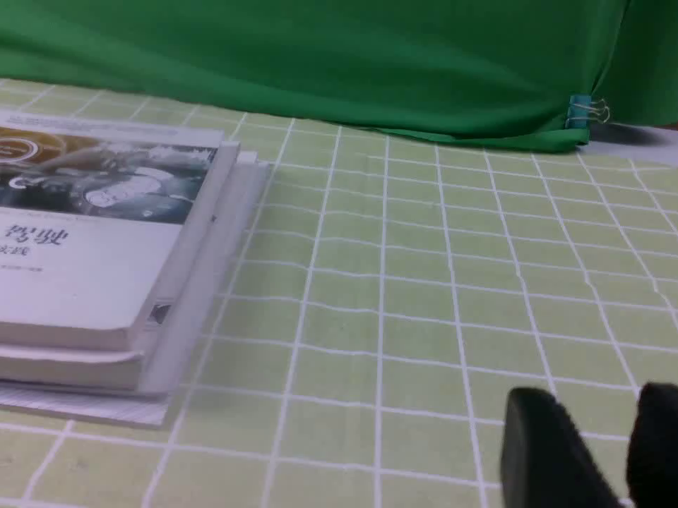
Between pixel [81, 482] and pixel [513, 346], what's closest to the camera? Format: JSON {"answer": "pixel [81, 482]"}
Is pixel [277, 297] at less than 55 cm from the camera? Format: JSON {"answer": true}
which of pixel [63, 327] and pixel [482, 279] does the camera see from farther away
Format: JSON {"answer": "pixel [482, 279]"}
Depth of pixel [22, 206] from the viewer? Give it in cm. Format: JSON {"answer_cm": 40.1}
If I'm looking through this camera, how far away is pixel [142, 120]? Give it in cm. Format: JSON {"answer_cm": 60.0}
